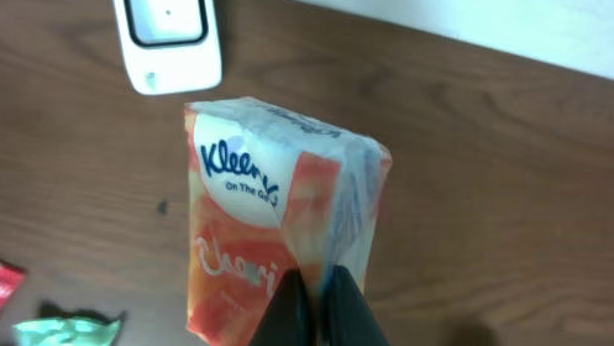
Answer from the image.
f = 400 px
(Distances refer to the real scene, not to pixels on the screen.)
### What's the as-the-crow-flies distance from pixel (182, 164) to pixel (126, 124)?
7.2 cm

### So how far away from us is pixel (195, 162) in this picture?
10.6 cm

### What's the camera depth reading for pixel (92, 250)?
39.4 cm

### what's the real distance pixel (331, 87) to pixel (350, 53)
5.2 cm

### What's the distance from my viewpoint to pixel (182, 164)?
42.5 cm

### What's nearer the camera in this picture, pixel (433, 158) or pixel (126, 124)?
pixel (126, 124)

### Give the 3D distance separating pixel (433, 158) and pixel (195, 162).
42.6 cm

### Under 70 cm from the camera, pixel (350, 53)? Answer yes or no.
yes

